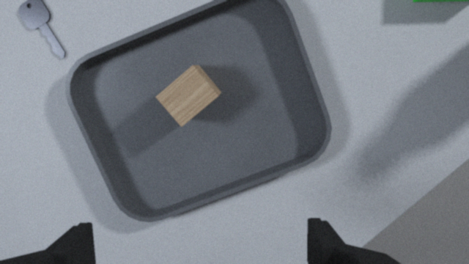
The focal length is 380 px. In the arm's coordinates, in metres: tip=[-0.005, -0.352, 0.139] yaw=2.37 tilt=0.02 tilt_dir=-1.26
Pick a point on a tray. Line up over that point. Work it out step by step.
Tray: at (224, 137)
Going straight down, the gripper lands at: (220, 158)
Gap right in the picture ~ 0.004 m
Gap up in the picture ~ 0.019 m
Picture right, in the arm's axes = (cos(yaw), sin(yaw)) = (cos(2.37), sin(2.37)) = (-0.717, 0.697)
Picture up, in the arm's axes = (-sin(yaw), cos(yaw)) = (-0.697, -0.717)
Move = gap right * picture right + gap up * picture up = 0.004 * (-0.717, 0.697) + 0.019 * (-0.697, -0.717) = (-0.016, -0.011) m
Goal = tip + move = (-0.005, -0.352) + (-0.016, -0.011) = (-0.021, -0.363) m
Distance to move = sqrt((-0.016)**2 + (-0.011)**2) = 0.019 m
Lined up already (within 0.02 m)? 0.019 < 0.02, so yes
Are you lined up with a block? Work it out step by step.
Block: at (188, 94)
Going straight down, the gripper lands at: (220, 158)
Gap right in the picture ~ -0.018 m
Gap up in the picture ~ 0.058 m
Picture right, in the arm's axes = (cos(yaw), sin(yaw)) = (cos(2.37), sin(2.37)) = (-0.717, 0.697)
Picture up, in the arm's axes = (-sin(yaw), cos(yaw)) = (-0.697, -0.717)
Move = gap right * picture right + gap up * picture up = -0.018 * (-0.717, 0.697) + 0.058 * (-0.697, -0.717) = (-0.028, -0.054) m
Goal = tip + move = (-0.005, -0.352) + (-0.028, -0.054) = (-0.033, -0.406) m
Distance to move = sqrt((-0.028)**2 + (-0.054)**2) = 0.061 m
Lined up (within 0.02 m)? 0.061 >= 0.02, so no
